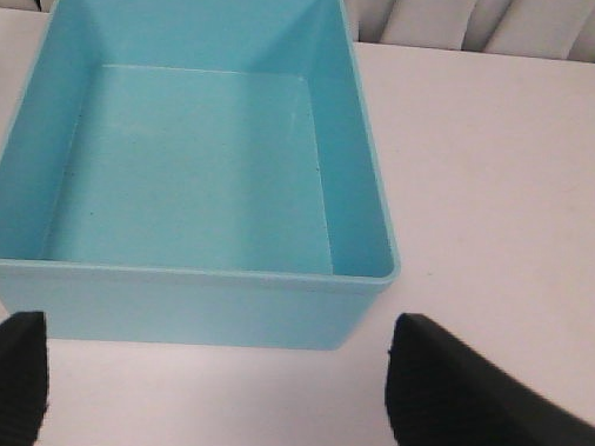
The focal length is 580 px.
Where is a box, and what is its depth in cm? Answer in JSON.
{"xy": [184, 193], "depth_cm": 47.7}
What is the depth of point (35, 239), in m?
0.416
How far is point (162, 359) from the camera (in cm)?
39.0
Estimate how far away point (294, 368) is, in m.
0.393
